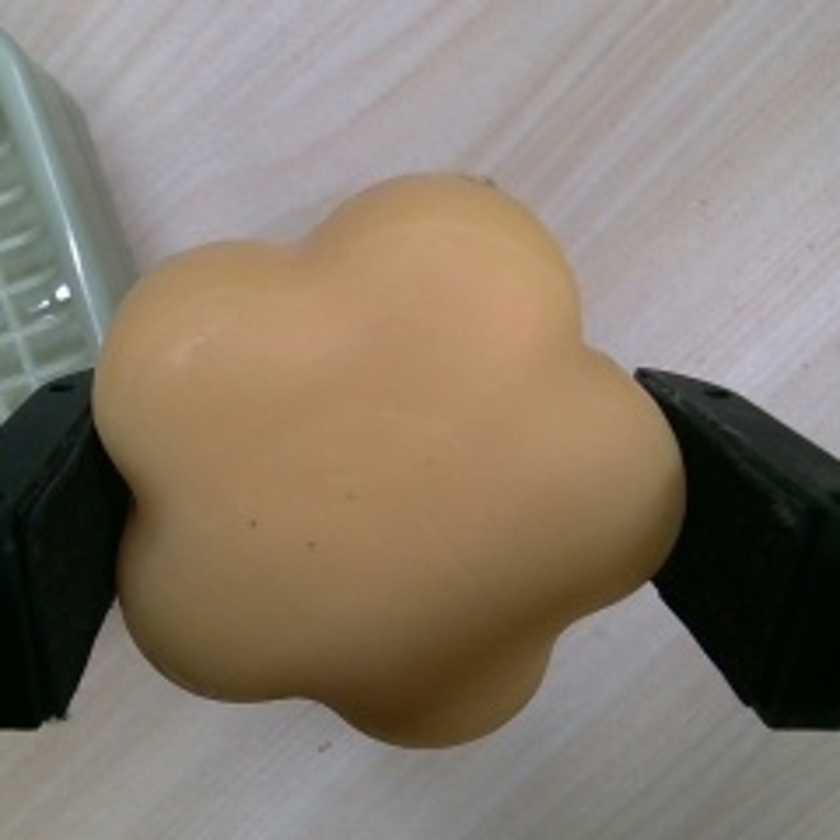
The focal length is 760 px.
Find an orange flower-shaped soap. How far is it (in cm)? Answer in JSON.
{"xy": [400, 467], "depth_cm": 7.5}
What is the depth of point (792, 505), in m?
0.07
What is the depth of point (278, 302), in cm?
7.4
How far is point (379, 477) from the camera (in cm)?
7.5
